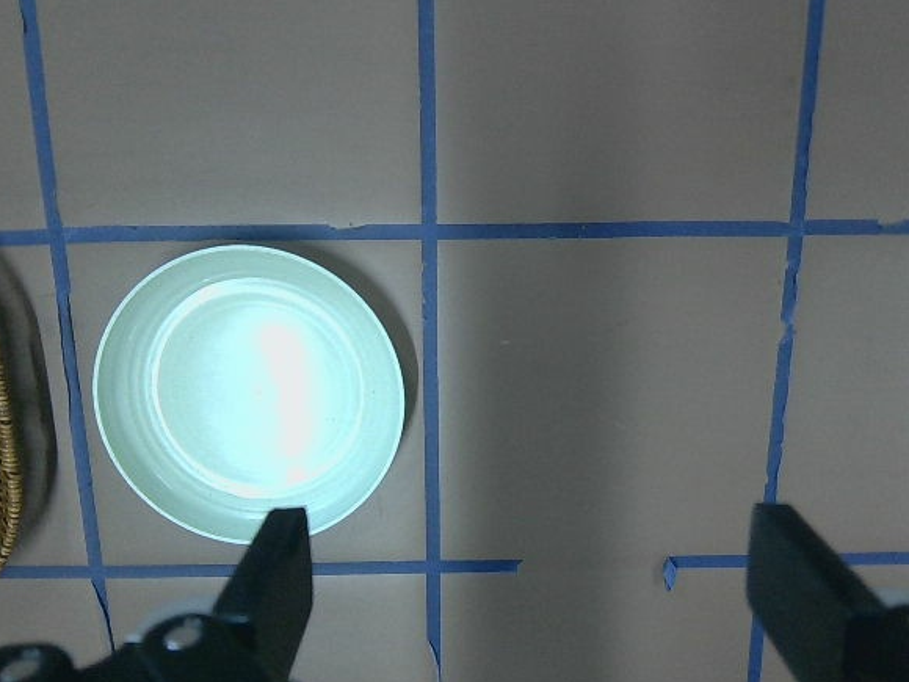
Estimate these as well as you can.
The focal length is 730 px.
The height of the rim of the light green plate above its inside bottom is 16 mm.
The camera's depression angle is 78 degrees.
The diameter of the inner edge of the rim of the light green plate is 188 mm.
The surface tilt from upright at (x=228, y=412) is 88 degrees.
